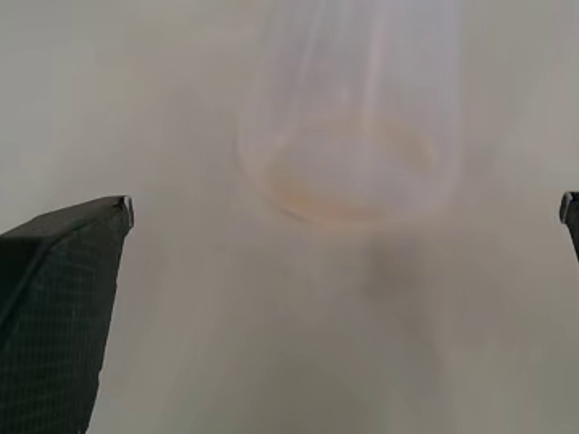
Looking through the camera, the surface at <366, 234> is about 23.0 cm away.
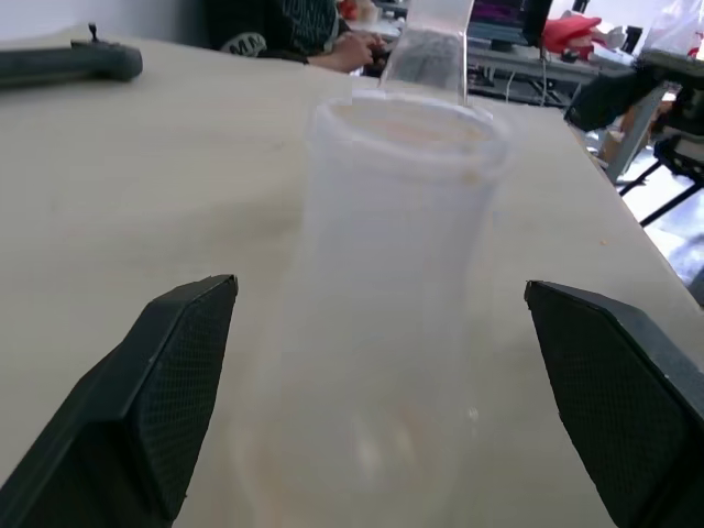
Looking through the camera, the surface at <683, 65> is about 22.4 cm away.
